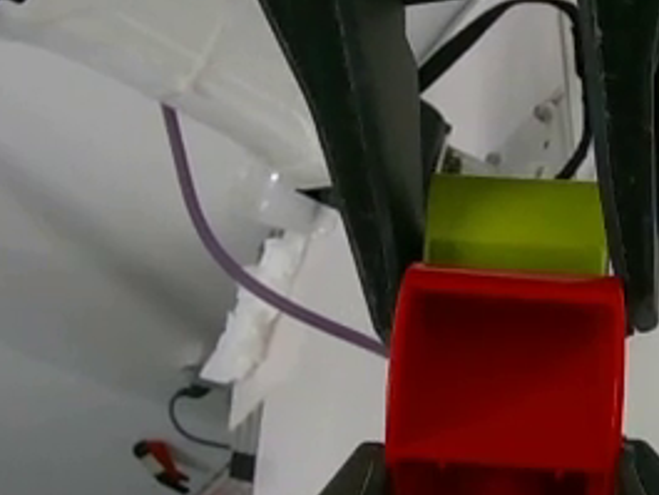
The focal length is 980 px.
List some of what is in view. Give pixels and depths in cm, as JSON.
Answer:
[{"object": "red brick", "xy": [506, 434], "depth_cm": 13.0}]

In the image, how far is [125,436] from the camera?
68.62 inches

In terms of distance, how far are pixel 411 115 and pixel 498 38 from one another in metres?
0.671

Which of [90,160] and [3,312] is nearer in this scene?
[90,160]

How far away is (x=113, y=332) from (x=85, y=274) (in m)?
0.128

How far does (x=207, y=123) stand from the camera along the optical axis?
1.844 feet

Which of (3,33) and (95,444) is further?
(95,444)

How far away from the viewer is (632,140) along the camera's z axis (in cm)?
14.1

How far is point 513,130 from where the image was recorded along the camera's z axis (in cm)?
73.8

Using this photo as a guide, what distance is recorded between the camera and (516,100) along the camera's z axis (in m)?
0.751

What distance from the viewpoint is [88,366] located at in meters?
1.593

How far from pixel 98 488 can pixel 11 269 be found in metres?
0.606

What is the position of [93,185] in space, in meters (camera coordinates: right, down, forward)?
(-0.286, -0.075, 1.304)

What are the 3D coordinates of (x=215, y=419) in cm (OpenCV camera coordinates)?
(-17.3, 26.8, 156.9)

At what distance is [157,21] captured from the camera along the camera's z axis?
520mm

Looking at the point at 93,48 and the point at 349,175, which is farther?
the point at 93,48

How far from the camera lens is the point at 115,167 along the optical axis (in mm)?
1281

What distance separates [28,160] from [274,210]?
1.280 feet
